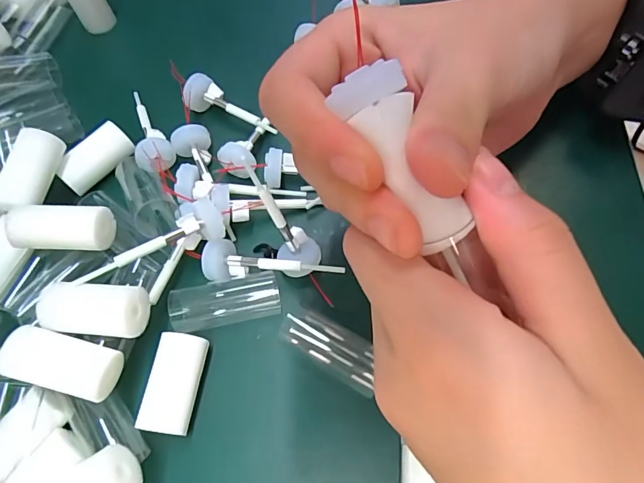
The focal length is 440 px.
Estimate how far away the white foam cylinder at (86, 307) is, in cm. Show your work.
Endpoints: (36, 305), (150, 313)
Physical size ≈ 5.0 cm
Size in pixels = √((150 - 36)² + (313 - 305)²) = 114 px
Depth = focal length · physical size / size in pixels = 440 · 5.0 / 114 = 19.3 cm
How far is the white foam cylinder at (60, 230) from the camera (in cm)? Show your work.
Endpoints: (5, 226), (116, 229)
Physical size ≈ 5.1 cm
Size in pixels = √((116 - 5)² + (229 - 226)²) = 111 px
Depth = focal length · physical size / size in pixels = 440 · 5.1 / 111 = 20.2 cm
